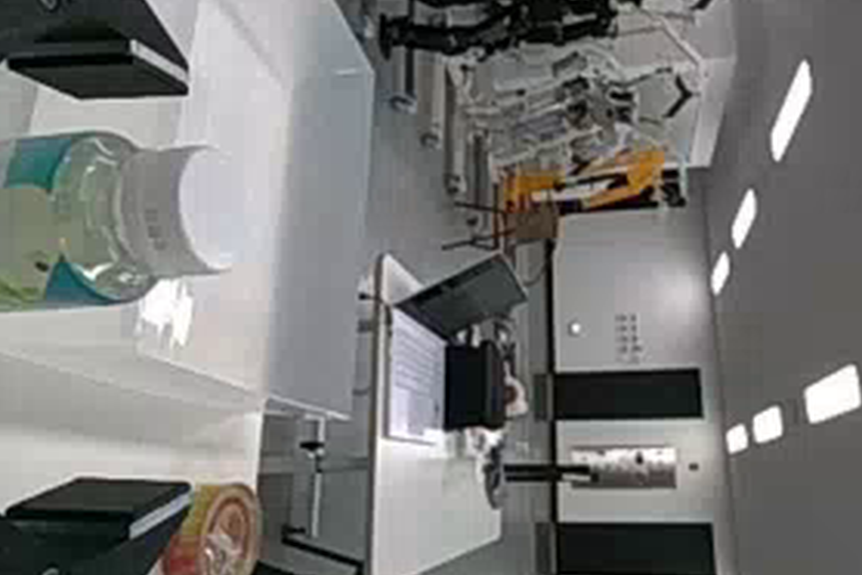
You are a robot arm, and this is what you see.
[INFO] the cap at (180, 196) span across: 3.6 centimeters
[INFO] the cap at (180, 196) depth: 19.3 centimeters
[INFO] the bottle at (75, 217) camera depth: 19.2 centimeters
